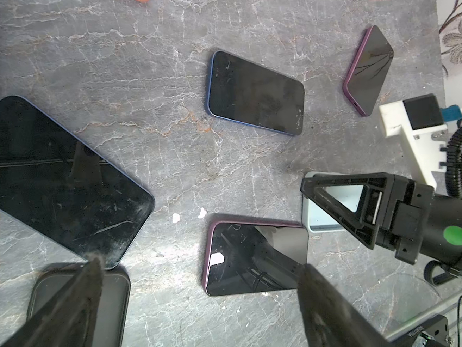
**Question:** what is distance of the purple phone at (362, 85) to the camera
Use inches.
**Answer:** roughly 15.0 in

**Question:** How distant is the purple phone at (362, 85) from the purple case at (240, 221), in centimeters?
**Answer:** roughly 29.8 cm

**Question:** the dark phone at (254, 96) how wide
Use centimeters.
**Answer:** roughly 7.0 cm

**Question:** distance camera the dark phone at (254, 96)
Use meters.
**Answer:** roughly 0.282 m

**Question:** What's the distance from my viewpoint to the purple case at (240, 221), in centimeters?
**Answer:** roughly 26.1 cm

